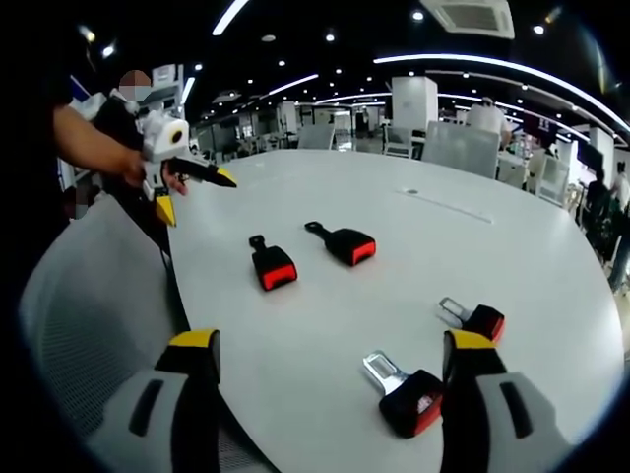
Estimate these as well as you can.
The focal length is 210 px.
- the spot at pixel column 255, row 105 or the spot at pixel column 470, row 98 nearer camera: spot at pixel column 470, row 98
- the spot at pixel column 275, row 102 distance from lens (m): 5.3
- measured distance the spot at pixel column 470, row 98 to the spot at pixel column 275, row 102 (m): 5.9
- farther object (the spot at pixel column 279, row 369 | the spot at pixel column 319, row 206): spot at pixel column 319, row 206
- the spot at pixel column 372, row 117 depth (from camera) (m): 5.3
- the spot at pixel column 291, row 230 distance from viewpoint (m): 0.4
